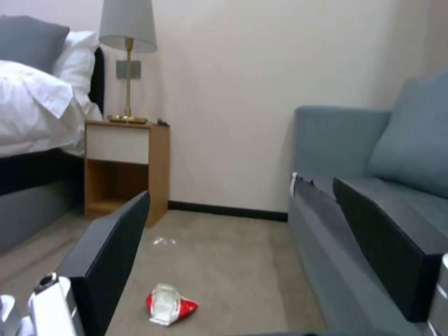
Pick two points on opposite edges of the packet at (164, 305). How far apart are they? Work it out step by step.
True span ~ 12.0 cm
Edge pixels: (149, 294), (182, 318)
Span in the image = sqrt((182 - 149)**2 + (318 - 294)**2) = 41 px
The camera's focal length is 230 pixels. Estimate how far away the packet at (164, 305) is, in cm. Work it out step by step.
Depth = focal length * true span / span in the image = 230 * 12.0 / 41 = 67.3 cm
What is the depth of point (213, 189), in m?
1.550
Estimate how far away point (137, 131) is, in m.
1.226
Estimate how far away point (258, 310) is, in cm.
74.6
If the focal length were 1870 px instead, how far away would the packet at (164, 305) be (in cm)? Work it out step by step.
Depth = focal length * true span / span in the image = 1870 * 12.0 / 41 = 547.3 cm
